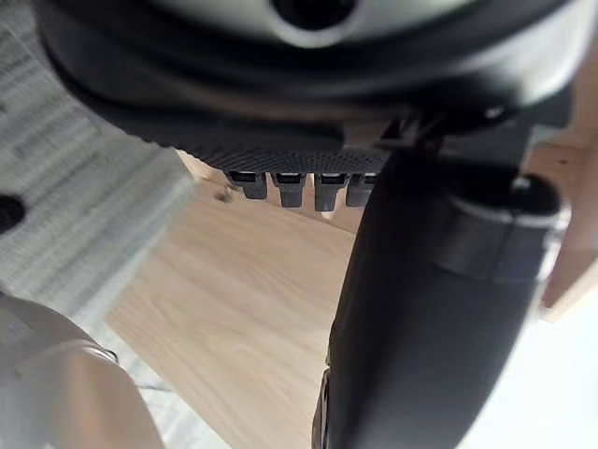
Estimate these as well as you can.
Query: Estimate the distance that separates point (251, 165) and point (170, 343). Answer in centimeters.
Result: Looks like 62.0 centimeters.
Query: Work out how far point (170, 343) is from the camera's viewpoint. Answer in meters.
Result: Estimated at 0.583 meters.
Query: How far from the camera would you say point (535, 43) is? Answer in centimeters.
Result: Roughly 3.7 centimeters from the viewpoint.
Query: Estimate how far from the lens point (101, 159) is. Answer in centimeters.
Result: Estimated at 61.6 centimeters.
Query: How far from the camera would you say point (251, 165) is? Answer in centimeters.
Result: 8.4 centimeters, roughly.
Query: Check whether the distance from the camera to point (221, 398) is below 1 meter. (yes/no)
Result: Yes.
